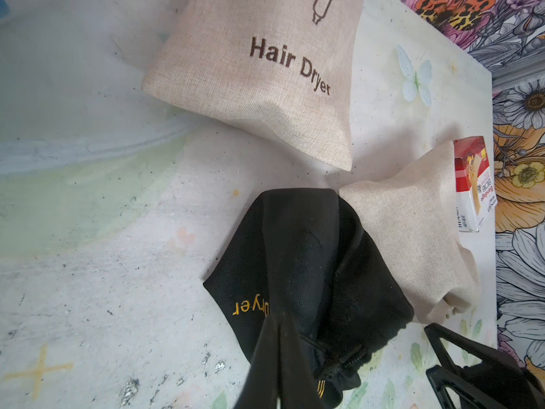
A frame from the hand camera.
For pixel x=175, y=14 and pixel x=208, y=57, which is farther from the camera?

pixel x=175, y=14

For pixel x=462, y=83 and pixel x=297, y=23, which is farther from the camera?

pixel x=462, y=83

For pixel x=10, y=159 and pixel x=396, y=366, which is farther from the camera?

pixel x=396, y=366

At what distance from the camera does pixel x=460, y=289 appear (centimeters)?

25.5

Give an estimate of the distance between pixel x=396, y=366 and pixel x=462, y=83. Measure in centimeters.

53.4

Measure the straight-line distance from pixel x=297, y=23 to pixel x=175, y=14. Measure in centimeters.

11.2

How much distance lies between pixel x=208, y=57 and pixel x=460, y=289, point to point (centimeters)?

33.4

